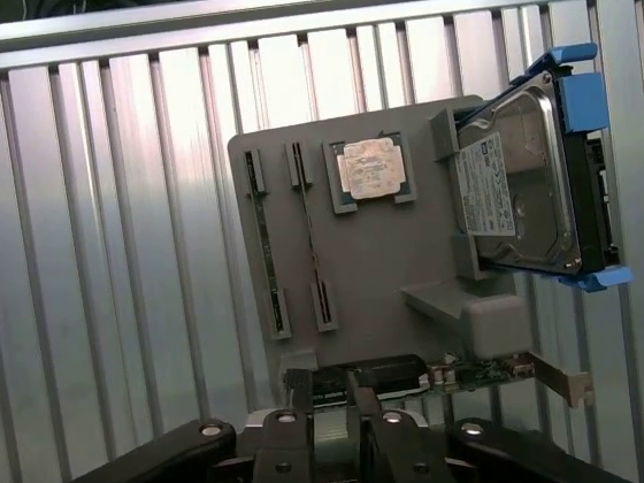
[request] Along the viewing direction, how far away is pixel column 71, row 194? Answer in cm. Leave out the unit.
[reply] 35.5
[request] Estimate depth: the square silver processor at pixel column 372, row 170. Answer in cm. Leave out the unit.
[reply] 34.7
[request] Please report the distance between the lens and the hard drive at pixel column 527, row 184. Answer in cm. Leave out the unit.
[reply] 24.8
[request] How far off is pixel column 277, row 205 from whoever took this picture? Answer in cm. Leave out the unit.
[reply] 35.6
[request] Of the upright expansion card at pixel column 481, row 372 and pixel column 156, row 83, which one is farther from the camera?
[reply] pixel column 156, row 83
